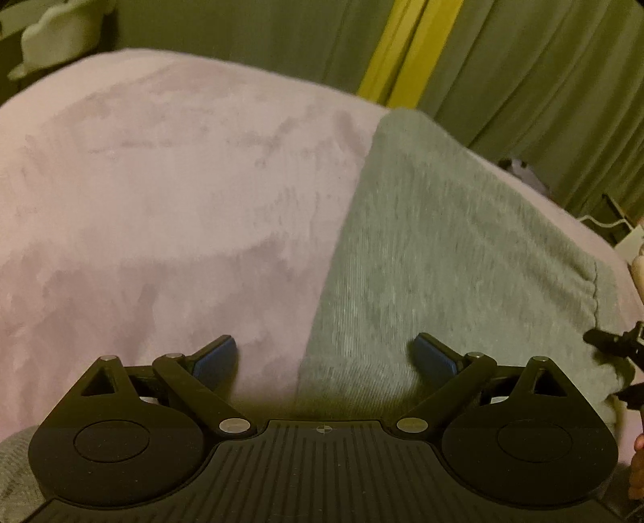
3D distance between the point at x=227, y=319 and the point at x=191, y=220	0.09 meters
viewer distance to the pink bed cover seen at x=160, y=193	0.22 meters
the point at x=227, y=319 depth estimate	0.18 meters
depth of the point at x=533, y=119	0.93 meters
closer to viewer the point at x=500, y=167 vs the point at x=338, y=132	the point at x=338, y=132
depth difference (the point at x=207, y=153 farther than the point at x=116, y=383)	0.19 meters
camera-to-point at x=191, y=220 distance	0.21 meters
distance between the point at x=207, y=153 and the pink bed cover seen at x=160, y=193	0.07 meters
